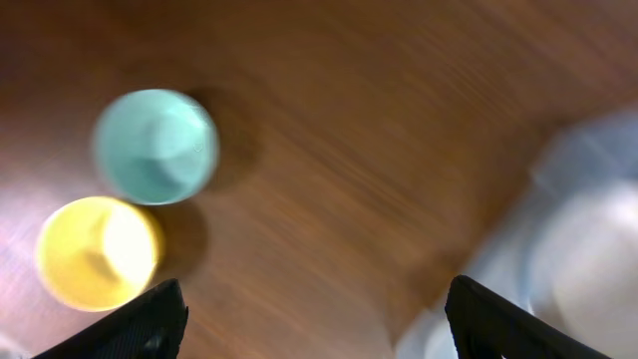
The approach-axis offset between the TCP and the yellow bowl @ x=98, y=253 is 0.23 meters.
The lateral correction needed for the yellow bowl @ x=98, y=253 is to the left.
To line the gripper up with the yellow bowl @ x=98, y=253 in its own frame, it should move 0.26 meters to the left and 0.17 meters down.
